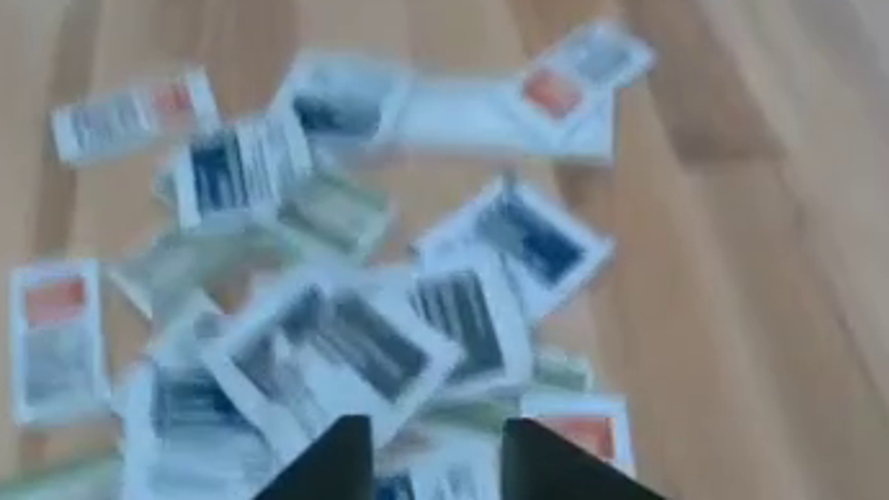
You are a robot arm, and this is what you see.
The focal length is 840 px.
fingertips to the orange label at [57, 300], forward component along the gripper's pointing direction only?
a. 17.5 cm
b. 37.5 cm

a

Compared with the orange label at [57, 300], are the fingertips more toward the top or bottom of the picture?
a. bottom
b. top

a

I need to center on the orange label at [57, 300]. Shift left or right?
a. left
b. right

a

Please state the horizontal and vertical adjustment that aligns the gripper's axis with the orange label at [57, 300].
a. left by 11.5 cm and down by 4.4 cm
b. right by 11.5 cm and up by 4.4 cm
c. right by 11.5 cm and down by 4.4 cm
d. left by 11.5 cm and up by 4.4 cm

a

